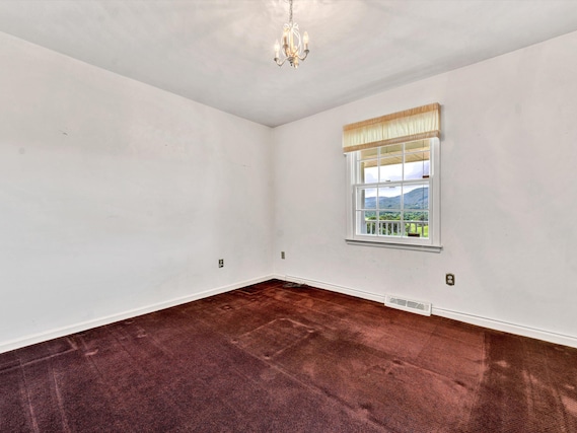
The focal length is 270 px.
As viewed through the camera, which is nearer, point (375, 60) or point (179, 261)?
point (375, 60)

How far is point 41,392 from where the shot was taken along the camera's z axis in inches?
64.8

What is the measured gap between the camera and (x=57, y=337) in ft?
7.66

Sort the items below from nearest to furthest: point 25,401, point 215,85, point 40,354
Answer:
point 25,401 → point 40,354 → point 215,85

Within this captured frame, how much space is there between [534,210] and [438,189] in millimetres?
778

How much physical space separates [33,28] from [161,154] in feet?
4.47

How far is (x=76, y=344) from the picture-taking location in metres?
2.24

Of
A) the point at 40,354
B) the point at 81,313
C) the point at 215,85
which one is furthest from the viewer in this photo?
the point at 215,85

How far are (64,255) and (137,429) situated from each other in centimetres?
179

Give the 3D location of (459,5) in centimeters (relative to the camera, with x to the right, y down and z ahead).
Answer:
(119, -147, 188)

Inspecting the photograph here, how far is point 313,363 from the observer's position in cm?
198

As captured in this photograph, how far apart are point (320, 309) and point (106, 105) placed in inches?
122

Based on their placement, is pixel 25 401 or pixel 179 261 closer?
pixel 25 401

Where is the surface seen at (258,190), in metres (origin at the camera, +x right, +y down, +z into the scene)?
(-0.48, -0.41, 4.18)

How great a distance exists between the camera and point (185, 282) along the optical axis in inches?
129

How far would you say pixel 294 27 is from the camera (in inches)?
75.0

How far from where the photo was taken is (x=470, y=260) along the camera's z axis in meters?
2.68

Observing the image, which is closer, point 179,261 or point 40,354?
point 40,354

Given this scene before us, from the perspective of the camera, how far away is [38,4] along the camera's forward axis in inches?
71.4

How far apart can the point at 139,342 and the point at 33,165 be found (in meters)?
1.76

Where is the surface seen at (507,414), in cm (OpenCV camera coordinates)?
(120, 108, 148)

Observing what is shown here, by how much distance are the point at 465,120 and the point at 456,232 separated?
1.12 meters

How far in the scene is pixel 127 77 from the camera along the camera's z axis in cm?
277
